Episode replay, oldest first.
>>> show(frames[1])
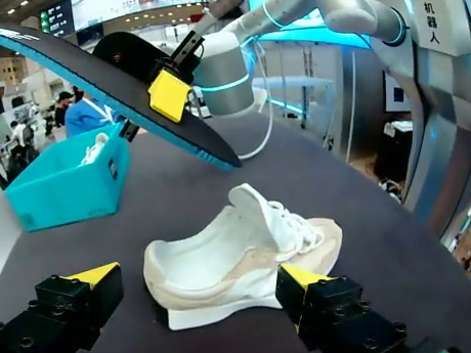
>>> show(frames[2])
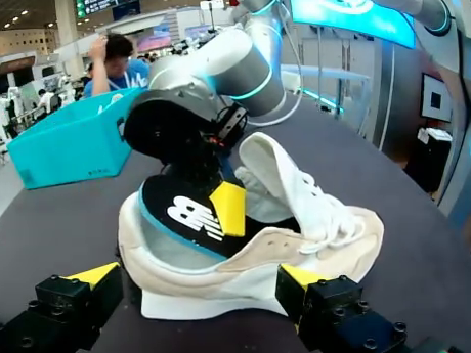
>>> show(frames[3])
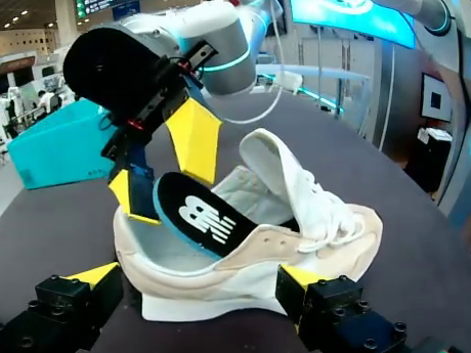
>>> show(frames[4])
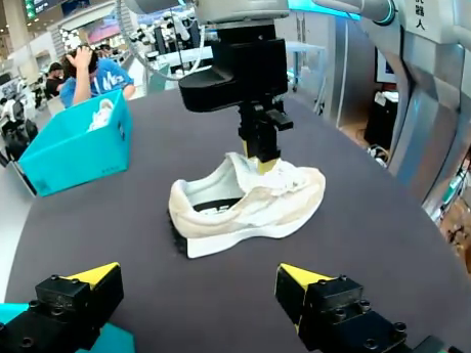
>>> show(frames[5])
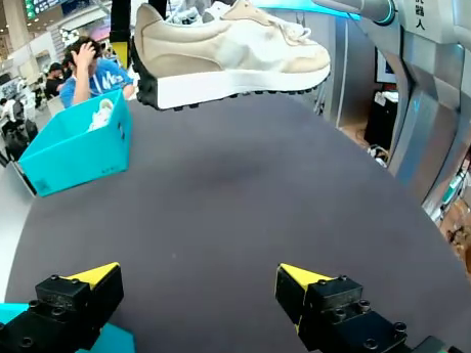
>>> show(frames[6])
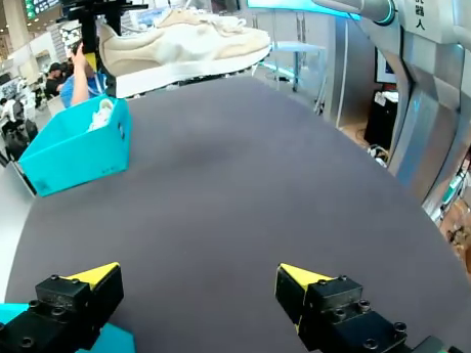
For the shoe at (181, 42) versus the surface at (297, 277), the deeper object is the shoe at (181, 42).
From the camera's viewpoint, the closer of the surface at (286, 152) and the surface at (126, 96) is the surface at (126, 96).
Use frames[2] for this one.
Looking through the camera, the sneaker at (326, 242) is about 6.2 inches away.
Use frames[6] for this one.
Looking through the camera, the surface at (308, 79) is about 112.8 inches away.
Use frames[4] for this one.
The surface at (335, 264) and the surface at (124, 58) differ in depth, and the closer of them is the surface at (335, 264).
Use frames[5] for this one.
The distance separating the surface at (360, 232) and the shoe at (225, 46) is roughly 14.8 inches.
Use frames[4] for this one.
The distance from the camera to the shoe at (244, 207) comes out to 11.7 inches.
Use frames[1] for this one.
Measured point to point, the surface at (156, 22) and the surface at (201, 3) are 57.1 inches apart.
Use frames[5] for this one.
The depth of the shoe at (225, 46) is 7.5 inches.
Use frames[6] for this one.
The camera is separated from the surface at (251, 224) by 14.9 inches.
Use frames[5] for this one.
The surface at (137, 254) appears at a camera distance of 13.1 inches.
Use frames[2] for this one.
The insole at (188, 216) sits 5.6 inches from the camera.
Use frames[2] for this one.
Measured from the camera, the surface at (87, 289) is 2.3 inches away.
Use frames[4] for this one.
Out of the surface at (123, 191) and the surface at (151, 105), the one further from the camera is the surface at (151, 105).
